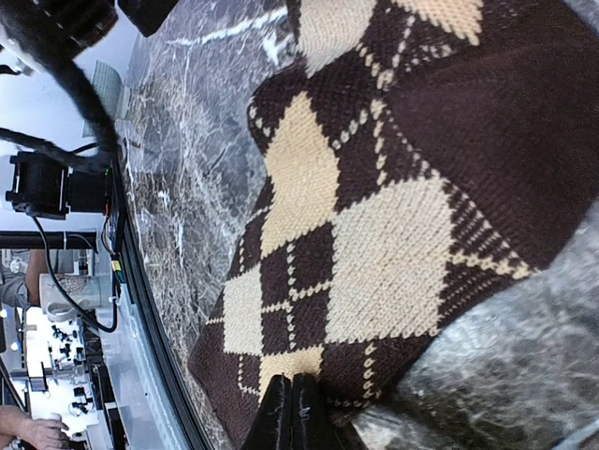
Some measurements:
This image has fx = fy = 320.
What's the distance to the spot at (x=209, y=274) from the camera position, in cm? 15.5 cm
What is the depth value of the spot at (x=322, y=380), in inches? 3.4 in
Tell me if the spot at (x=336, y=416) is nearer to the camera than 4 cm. no
